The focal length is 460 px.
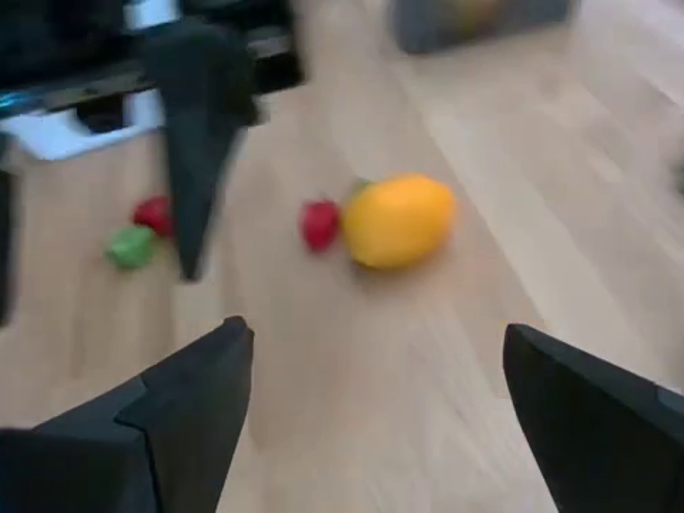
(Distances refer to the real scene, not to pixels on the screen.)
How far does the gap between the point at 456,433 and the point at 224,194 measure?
0.268 meters

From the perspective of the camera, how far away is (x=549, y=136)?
1.225ft

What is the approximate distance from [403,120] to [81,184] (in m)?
0.315

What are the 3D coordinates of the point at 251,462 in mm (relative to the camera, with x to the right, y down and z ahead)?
(-52, 119, 264)

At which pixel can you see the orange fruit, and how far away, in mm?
[399, 221], 289 mm

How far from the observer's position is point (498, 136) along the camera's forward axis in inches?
15.11

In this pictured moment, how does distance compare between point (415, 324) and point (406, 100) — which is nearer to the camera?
point (415, 324)

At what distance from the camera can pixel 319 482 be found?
0.251m

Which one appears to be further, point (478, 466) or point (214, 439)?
point (478, 466)

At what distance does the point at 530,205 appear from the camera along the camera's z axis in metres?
0.336

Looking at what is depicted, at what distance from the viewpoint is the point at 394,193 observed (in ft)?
0.963

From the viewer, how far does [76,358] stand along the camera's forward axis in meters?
0.328

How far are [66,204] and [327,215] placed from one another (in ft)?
0.881

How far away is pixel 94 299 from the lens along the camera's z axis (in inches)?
14.06

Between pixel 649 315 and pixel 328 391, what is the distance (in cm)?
19.7

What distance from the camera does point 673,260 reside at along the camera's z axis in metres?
0.291

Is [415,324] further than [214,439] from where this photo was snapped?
Yes

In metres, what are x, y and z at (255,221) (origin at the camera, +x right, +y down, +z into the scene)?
(-0.070, -0.028, 0.375)
